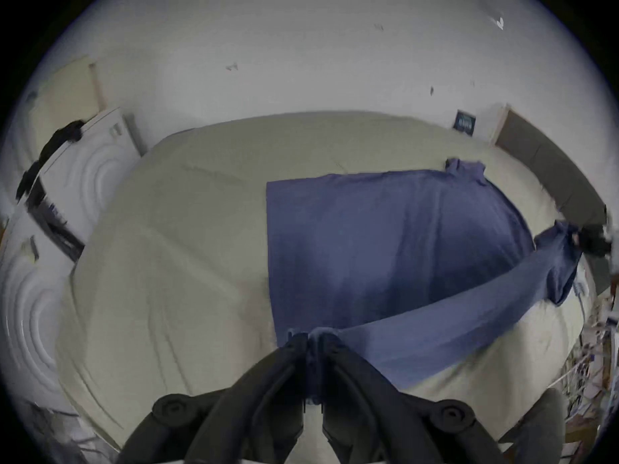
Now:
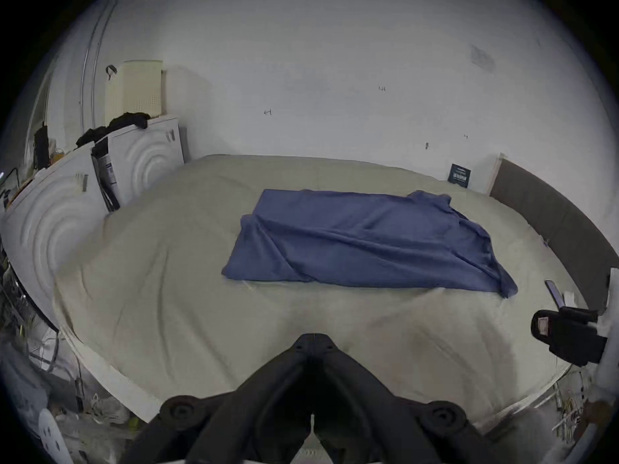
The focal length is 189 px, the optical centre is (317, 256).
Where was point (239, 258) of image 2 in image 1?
hidden
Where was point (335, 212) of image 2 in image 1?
[387, 215]
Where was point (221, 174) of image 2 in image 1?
[191, 165]
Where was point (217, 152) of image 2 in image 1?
[176, 130]
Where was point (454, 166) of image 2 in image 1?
[459, 113]
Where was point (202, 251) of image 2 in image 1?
[228, 339]
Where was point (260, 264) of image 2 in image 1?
hidden
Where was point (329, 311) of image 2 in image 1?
[431, 383]
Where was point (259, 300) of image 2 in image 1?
hidden
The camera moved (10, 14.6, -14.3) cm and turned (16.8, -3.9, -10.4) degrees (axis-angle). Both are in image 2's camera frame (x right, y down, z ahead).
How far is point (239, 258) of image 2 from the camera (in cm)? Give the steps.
Match in image 1: hidden, so can't triangulate
Depth by eye ≈ 31.0 cm
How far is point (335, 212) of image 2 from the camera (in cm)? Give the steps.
Match in image 1: (387, 215)
Lens distortion: small
Without the rotation = (387, 215) rotated by (-16.8, 3.9, 10.4) degrees = (403, 285)
Parallax in y = 285 - 212 = 73 px
Pixels from centre = 285 - 256 = 29 px
Depth = (focal length · move down - pixels from centre · move ahead) / parallax = (189 · 14.6 - 29 · (-14.3)) / 73 = (2759.4 - (-414.7)) / 73 = 3174.1 / 73 = 43.5 cm
